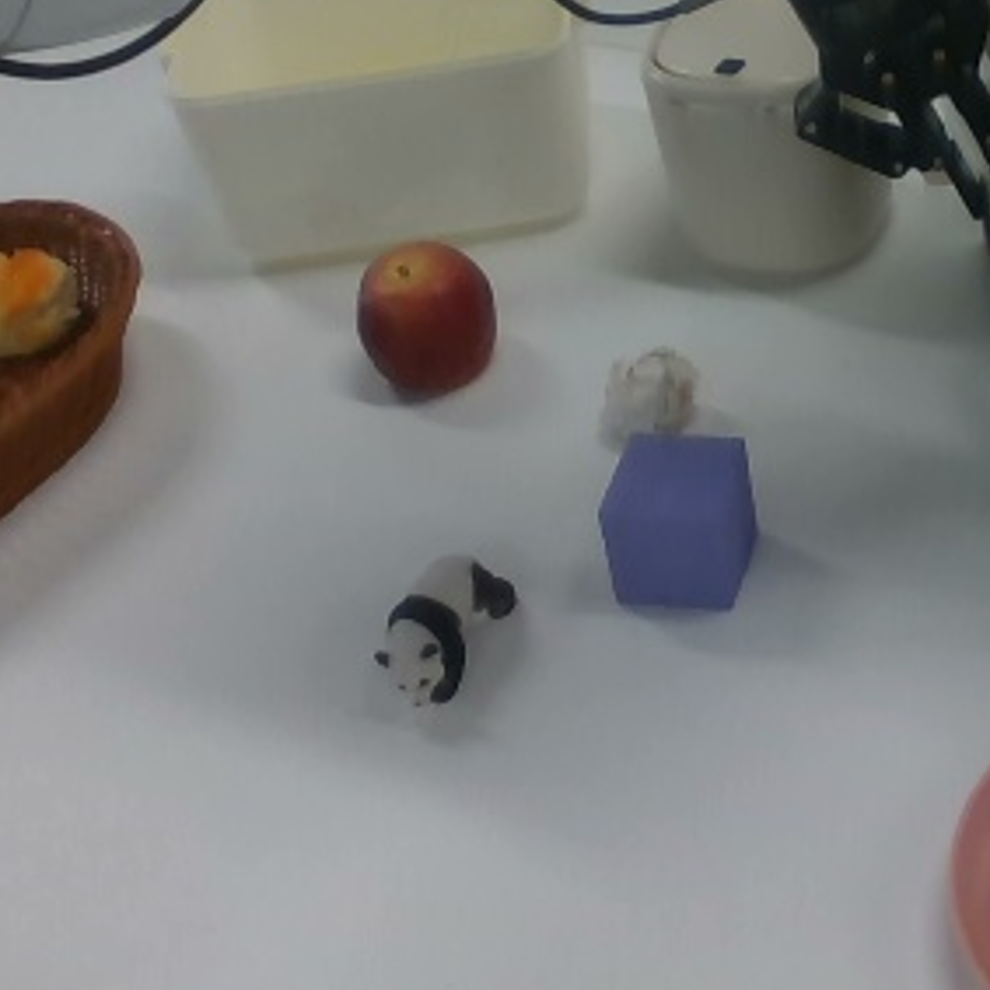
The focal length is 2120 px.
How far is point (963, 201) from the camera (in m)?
1.02
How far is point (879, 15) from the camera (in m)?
0.91
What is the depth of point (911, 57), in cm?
95.9
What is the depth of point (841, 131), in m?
0.98
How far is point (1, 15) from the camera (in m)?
0.61
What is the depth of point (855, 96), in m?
0.97
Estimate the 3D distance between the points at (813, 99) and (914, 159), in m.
0.06
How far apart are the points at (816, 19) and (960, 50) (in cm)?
7.4
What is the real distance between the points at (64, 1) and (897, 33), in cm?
39.5
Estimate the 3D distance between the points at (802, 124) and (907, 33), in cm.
8.1
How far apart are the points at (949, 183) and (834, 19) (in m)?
0.13
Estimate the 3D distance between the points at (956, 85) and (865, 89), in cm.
4.1
